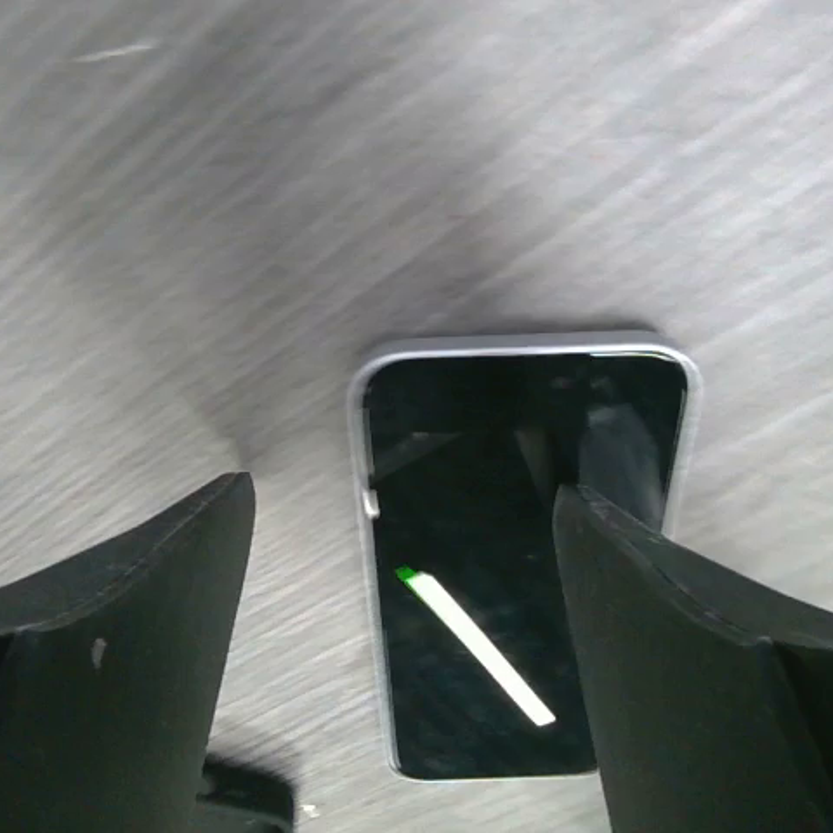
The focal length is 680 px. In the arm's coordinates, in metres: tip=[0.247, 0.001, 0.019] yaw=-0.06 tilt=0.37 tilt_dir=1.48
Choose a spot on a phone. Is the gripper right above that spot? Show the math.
Phone: at (472, 426)
Going straight down, the gripper lands at: (399, 488)
Offset right in the picture: about 0.016 m
Offset up in the picture: about 0.016 m
Picture right, in the arm's axes = (cos(yaw), sin(yaw)) = (cos(-0.06), sin(-0.06)) = (0.998, -0.060)
Picture up, in the arm's axes = (-sin(yaw), cos(yaw)) = (0.060, 0.998)
Move = offset right * picture right + offset up * picture up = 0.016 * (0.998, -0.060) + 0.016 * (0.060, 0.998) = (0.017, 0.015) m
Goal = tip + move = (0.247, 0.001) + (0.017, 0.015) = (0.264, 0.016) m
Distance to move = sqrt(0.017^2 + 0.015^2) = 0.023 m
Lined up (within 0.02 m)? 0.023 >= 0.02, so no
